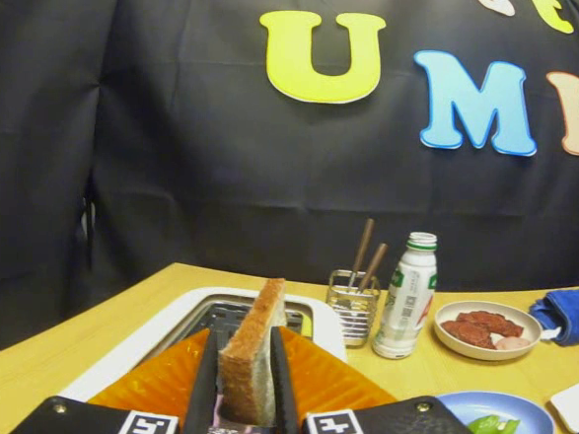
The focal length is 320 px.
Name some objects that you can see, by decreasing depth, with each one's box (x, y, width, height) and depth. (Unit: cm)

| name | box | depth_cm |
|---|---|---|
| yellow letter | [259, 11, 127, 93] | 72.8 |
| red meat slice | [441, 320, 54, 29] | 37.3 |
| white bottle | [372, 232, 65, 127] | 36.8 |

